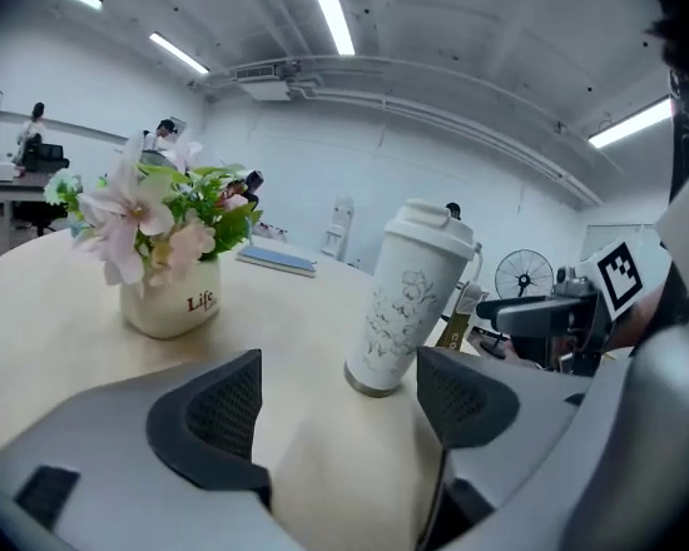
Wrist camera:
the surface at (491, 257) depth from viewpoint ... 8 ft
the surface at (218, 135) depth (from camera) ... 10 ft
farther from viewpoint the surface at (297, 372) vs the surface at (267, 323) ... The surface at (267, 323)
the surface at (486, 182) vs the surface at (178, 361) farther ... The surface at (486, 182)
distance from camera to the surface at (308, 107) ... 9 ft
Distance (the surface at (218, 135), the surface at (267, 323)) ... 17 ft
the surface at (491, 257) ↔ the surface at (308, 107) distance ... 13 ft
